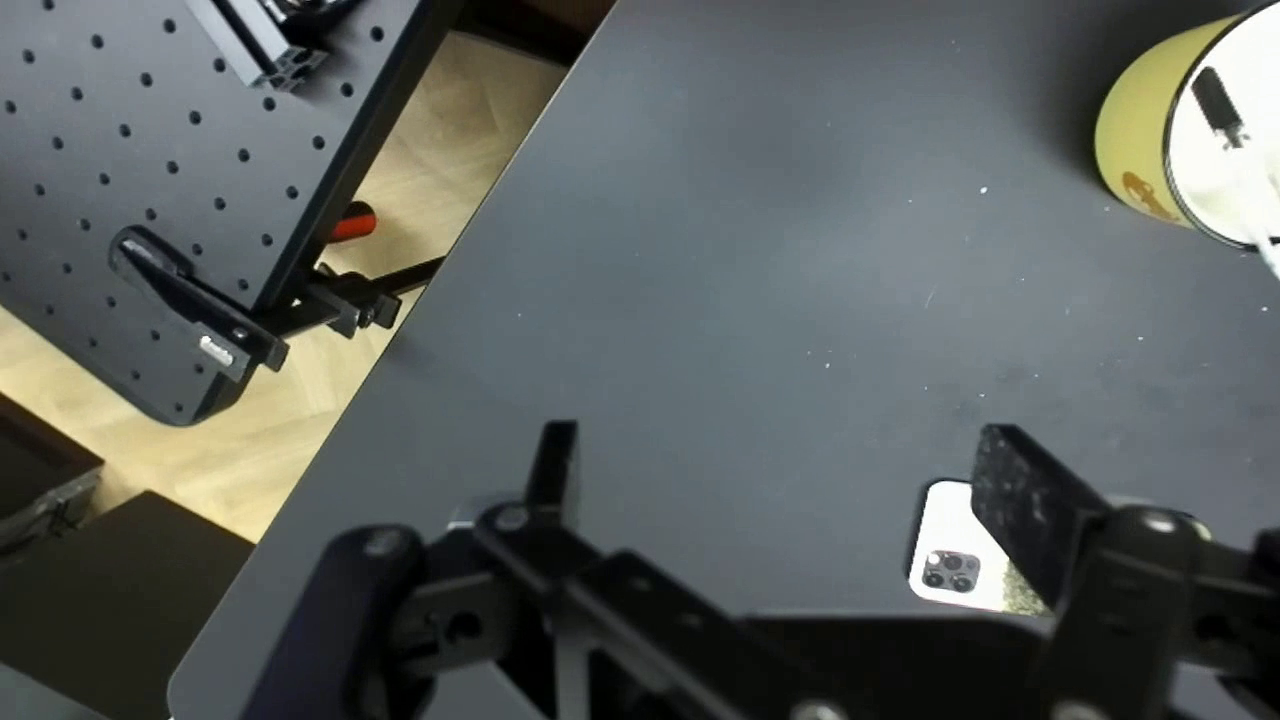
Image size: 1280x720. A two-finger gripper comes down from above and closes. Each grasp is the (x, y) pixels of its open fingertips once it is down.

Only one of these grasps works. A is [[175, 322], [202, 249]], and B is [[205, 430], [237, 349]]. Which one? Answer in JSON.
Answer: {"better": "A", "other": "finger_hits_object"}

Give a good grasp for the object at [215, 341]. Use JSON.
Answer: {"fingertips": [[258, 281], [261, 404]]}

